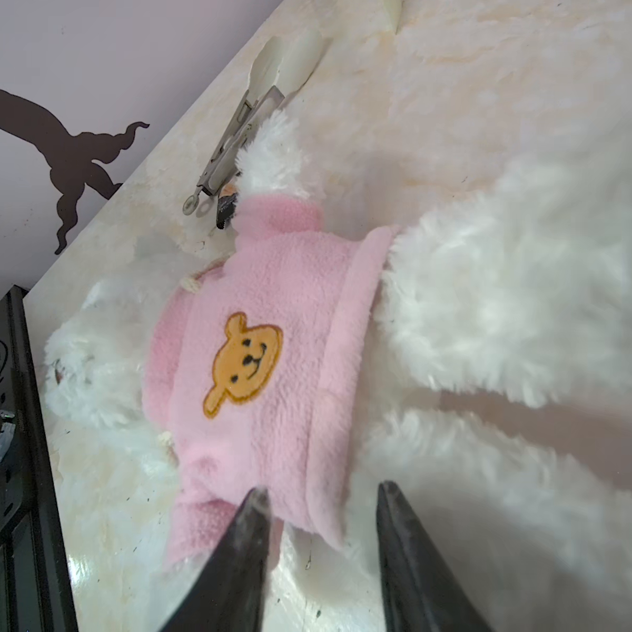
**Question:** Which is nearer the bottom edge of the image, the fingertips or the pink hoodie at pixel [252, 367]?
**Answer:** the fingertips

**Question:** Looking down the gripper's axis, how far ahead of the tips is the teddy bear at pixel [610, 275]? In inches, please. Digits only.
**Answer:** 0.4

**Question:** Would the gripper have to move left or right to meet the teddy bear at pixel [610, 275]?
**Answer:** right

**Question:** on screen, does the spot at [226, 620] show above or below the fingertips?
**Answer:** below

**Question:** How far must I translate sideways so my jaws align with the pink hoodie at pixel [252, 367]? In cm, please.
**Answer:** left: 2.4

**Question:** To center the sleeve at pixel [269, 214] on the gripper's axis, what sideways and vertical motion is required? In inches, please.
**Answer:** left: 0.9, up: 1.7

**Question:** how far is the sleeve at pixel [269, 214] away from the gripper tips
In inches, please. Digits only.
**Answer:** 4.8

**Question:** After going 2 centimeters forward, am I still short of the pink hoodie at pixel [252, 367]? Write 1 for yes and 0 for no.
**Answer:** 1

